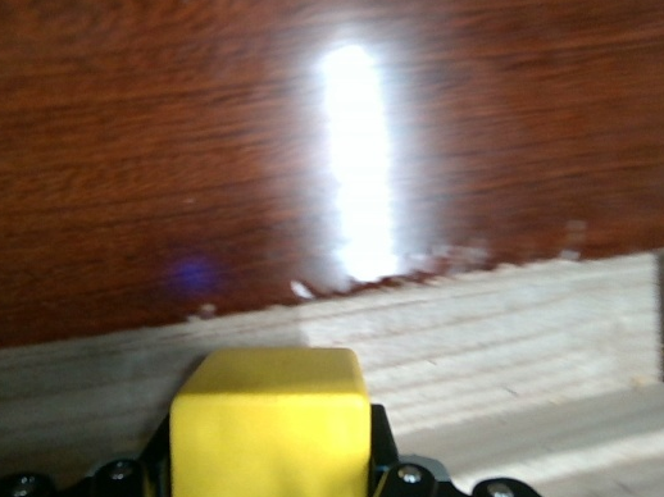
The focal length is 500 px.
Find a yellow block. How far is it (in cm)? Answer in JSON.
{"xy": [273, 422], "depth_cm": 12.9}
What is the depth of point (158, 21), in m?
0.10
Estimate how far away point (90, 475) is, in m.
0.11
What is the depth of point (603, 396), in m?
0.22
